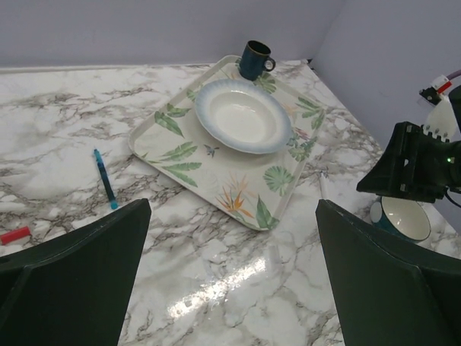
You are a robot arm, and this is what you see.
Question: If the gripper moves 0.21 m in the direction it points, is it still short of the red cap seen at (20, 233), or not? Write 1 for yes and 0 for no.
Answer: 0

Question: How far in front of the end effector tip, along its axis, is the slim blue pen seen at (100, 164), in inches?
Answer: 9.2 in

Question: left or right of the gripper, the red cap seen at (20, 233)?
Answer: left

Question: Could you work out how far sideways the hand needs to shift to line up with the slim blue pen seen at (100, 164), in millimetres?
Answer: 228 mm to the left

